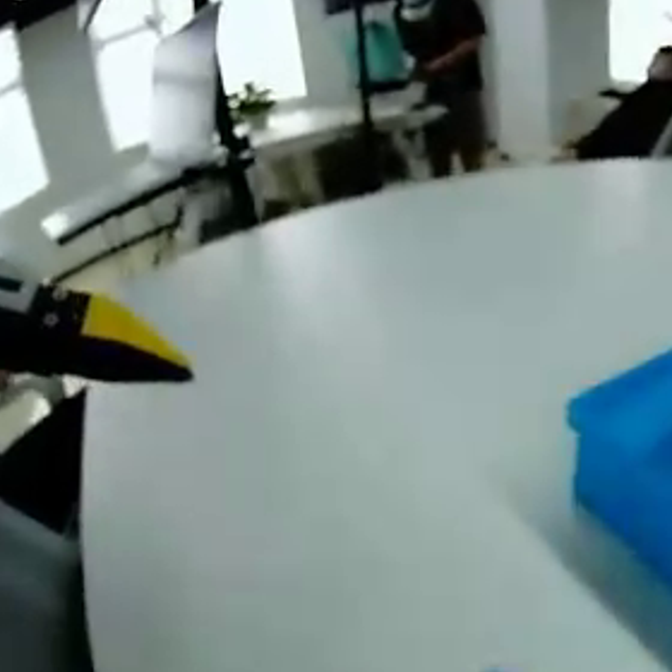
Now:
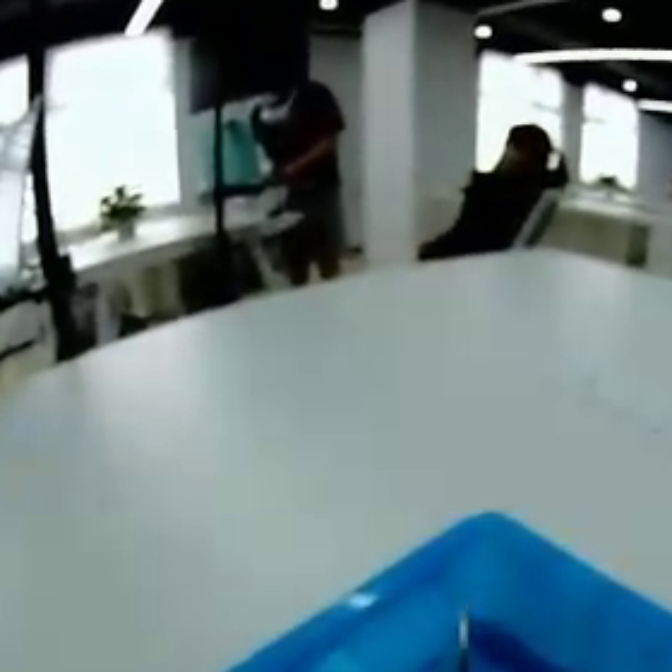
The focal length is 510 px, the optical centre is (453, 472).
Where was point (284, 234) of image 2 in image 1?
[427, 127]
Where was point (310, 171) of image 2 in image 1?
[455, 68]
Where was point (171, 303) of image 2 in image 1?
[311, 191]
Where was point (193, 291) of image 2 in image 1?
[334, 180]
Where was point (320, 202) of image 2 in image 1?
[465, 98]
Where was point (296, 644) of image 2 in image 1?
[612, 388]
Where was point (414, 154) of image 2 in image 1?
[549, 57]
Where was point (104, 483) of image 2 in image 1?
[355, 311]
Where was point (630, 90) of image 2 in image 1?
out of view
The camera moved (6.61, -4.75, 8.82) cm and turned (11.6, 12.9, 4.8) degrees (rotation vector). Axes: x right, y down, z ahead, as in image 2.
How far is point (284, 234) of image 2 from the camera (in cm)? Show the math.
Match in image 1: (427, 127)
Lens distortion: too large to triangulate
Depth ~ 200.1 cm
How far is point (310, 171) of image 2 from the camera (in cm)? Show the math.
Match in image 1: (455, 68)
Lens distortion: too large to triangulate
Depth ~ 190.7 cm
